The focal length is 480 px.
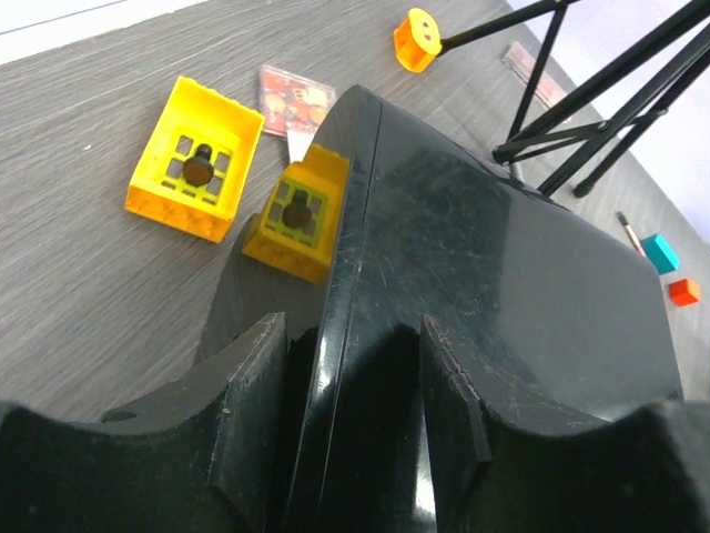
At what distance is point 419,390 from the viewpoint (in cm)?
13.9

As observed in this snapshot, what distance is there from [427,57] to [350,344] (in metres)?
0.469

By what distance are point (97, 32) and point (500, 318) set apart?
0.355 metres

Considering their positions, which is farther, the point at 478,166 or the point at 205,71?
the point at 205,71

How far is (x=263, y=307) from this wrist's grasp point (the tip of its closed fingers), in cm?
4.6

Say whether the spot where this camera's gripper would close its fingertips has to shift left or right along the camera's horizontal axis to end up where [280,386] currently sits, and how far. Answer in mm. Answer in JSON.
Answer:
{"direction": "left", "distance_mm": 20}

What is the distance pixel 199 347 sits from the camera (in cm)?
29.6

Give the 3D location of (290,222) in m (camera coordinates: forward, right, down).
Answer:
(0.160, -0.022, -0.015)

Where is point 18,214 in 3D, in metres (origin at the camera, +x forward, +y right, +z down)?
(0.275, -0.194, -0.030)

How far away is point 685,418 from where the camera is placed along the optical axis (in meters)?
0.034

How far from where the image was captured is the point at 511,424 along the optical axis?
6.4 cm

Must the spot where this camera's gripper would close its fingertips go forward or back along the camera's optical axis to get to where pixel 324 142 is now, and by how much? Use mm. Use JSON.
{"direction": "forward", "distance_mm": 45}

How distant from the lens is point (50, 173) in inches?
11.55

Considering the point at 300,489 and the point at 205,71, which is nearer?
the point at 300,489

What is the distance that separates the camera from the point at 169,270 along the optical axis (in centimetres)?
30.9

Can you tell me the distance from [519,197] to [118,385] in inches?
9.26

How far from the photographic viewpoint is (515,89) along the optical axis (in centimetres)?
64.5

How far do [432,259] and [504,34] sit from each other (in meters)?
0.649

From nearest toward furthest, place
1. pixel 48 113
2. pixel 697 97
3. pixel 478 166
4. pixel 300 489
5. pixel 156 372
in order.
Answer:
pixel 300 489 → pixel 478 166 → pixel 156 372 → pixel 48 113 → pixel 697 97

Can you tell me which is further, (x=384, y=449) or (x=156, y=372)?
(x=156, y=372)

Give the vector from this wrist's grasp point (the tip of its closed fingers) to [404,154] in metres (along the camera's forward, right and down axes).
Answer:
(0.031, 0.020, -0.061)

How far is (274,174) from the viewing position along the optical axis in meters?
0.381

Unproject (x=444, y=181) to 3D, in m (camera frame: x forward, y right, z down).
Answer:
(0.185, 0.035, -0.033)

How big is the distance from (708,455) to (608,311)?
19.9 centimetres

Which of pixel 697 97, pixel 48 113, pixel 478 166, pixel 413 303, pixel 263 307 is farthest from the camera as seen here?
pixel 697 97

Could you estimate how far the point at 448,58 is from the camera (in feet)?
1.919

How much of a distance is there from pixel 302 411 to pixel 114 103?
0.993ft
